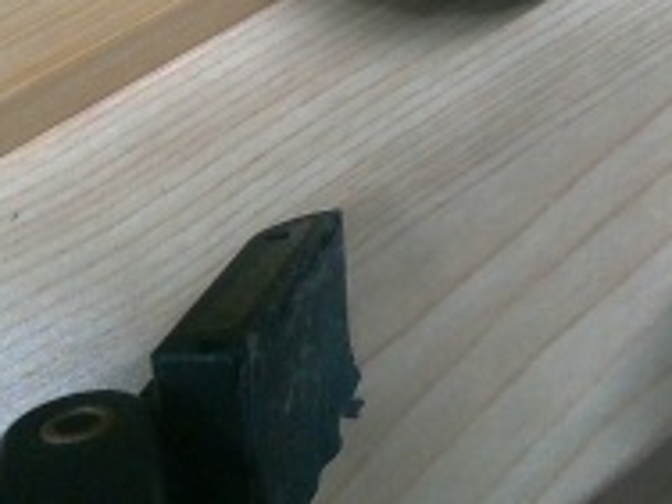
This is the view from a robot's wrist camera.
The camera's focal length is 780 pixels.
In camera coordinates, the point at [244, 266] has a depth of 8 cm.
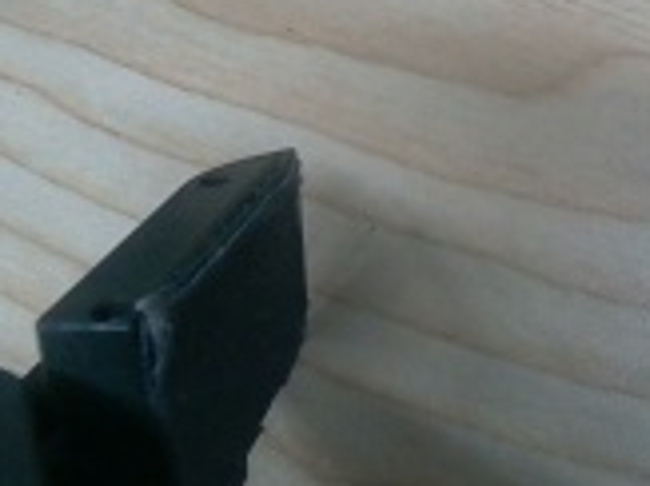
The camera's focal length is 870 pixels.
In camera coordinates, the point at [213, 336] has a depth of 7 cm.
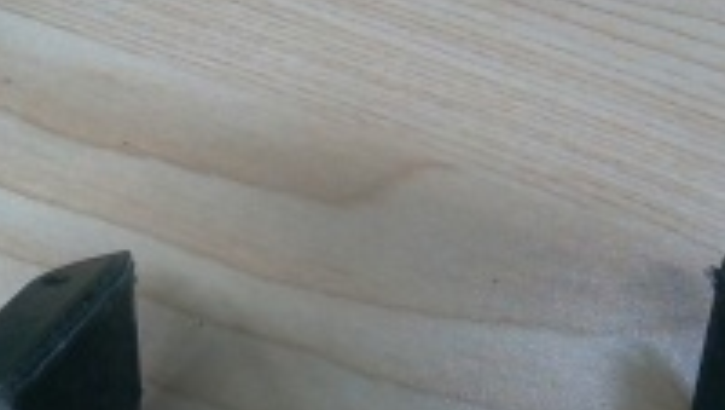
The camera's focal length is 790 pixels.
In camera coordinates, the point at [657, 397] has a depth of 10 cm.
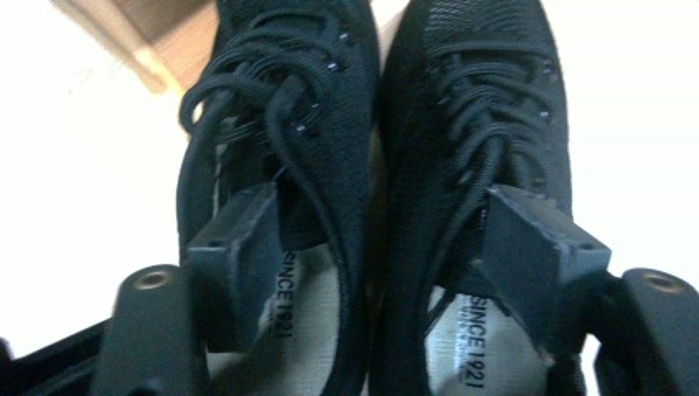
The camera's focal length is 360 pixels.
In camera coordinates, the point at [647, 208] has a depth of 20 cm.
